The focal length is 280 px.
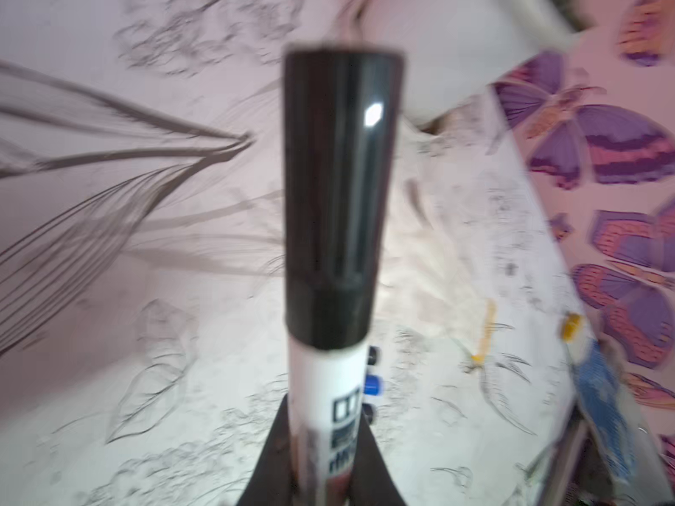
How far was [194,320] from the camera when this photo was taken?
6.60 inches

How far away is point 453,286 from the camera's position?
314 mm

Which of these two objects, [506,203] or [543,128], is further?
[543,128]

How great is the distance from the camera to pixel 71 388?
0.131m

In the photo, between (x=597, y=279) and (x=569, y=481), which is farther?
(x=597, y=279)

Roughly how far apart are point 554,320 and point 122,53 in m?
0.572

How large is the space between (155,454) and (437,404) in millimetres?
226

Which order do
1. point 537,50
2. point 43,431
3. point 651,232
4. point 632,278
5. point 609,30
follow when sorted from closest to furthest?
1. point 43,431
2. point 537,50
3. point 609,30
4. point 651,232
5. point 632,278

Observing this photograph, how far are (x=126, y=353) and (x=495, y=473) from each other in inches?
13.56

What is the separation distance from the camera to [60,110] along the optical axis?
0.149 metres

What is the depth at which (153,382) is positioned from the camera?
0.493 feet

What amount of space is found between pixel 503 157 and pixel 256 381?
479mm

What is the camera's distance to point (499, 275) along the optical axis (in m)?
0.384

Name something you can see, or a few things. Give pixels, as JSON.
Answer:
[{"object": "capped pen", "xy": [331, 277]}]

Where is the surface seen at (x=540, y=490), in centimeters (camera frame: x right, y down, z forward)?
(22.5, 24.7, 33.5)

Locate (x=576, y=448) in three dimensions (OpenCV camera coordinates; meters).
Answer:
(0.304, 0.233, 0.387)

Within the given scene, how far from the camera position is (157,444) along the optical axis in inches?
5.76

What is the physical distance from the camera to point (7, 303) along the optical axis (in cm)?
12.3
